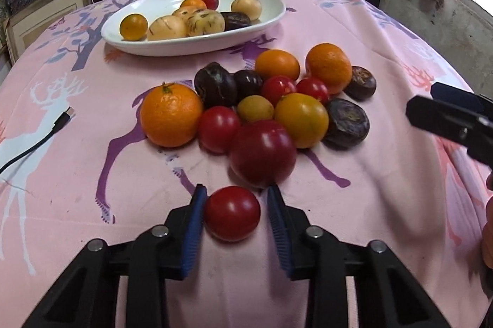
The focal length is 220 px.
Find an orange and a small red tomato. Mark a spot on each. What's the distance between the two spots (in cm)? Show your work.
Orange: pixel (171, 110), depth ≈ 13.1 cm
Small red tomato: pixel (232, 211), depth ≈ 10.1 cm
Difference in the image plane ≈ 6.6 cm
Depth difference = 13.1 - 10.1 = 3.0 cm
Total distance = √(difference in the image plane² + depth difference²) = √(6.6² + 3.0²) = 7.2 cm
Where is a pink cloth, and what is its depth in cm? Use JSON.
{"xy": [408, 189], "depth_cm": 12.9}
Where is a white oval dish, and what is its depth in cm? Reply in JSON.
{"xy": [163, 3], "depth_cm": 31.4}
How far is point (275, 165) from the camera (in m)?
0.115
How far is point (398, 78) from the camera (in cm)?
20.0
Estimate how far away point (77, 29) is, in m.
0.316
